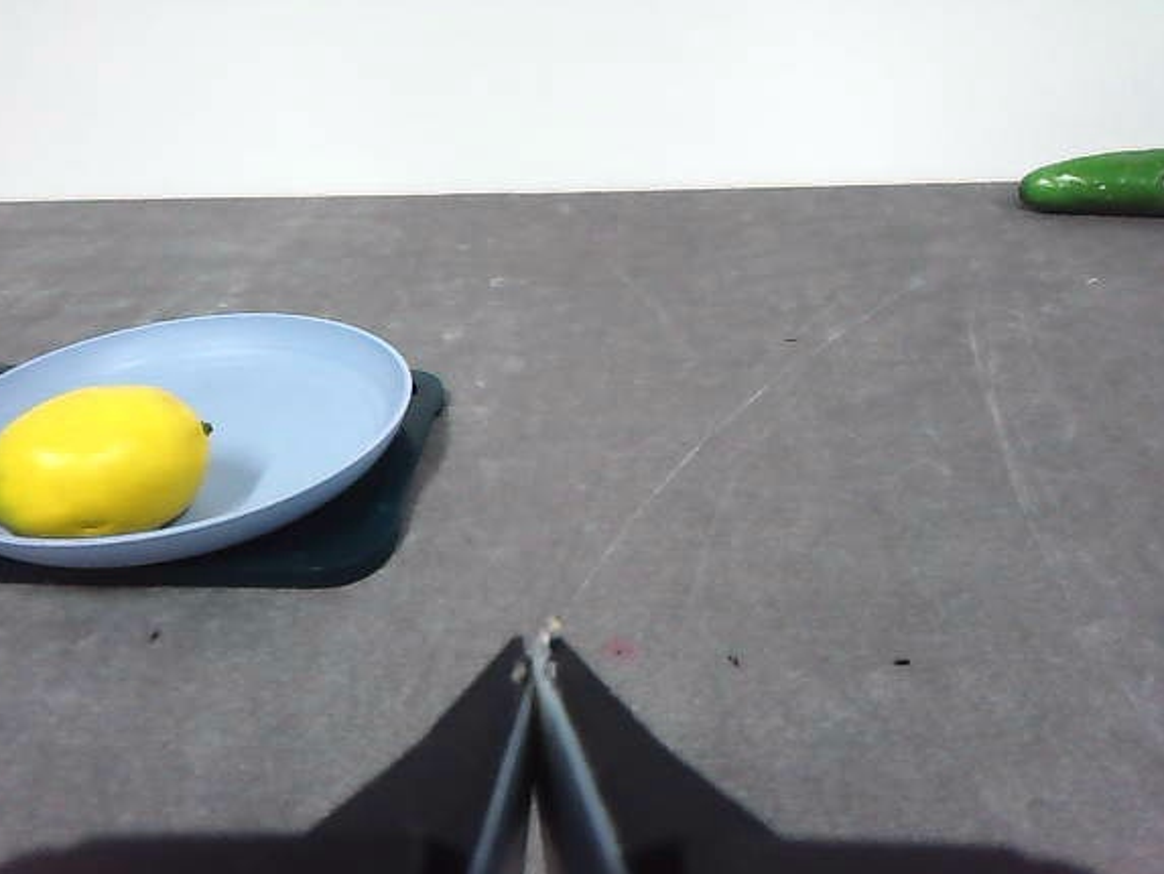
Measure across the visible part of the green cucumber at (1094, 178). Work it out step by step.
True span ≈ 3.8 cm
Endpoints: (1094, 155), (1094, 212)
Span in pixels = 212 - 155 = 57 px
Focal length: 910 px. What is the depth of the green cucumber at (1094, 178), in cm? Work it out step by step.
Distance = focal length * true span / span in pixels = 910 * 3.8 / 57 = 60.7 cm
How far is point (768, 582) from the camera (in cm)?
32.3
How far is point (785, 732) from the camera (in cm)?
26.6
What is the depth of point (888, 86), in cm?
67.6
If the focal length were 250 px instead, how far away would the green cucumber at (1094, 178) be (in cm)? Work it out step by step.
Distance = focal length * true span / span in pixels = 250 * 3.8 / 57 = 16.7 cm
